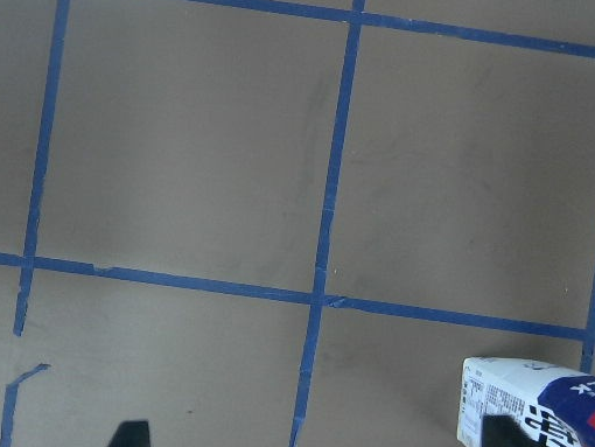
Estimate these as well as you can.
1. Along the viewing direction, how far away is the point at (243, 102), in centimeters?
45.2 cm
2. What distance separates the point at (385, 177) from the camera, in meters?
0.460 m
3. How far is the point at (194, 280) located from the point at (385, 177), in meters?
0.182 m
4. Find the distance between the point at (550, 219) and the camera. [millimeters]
469 mm
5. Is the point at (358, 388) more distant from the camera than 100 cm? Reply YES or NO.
NO
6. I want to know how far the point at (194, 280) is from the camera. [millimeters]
452 mm
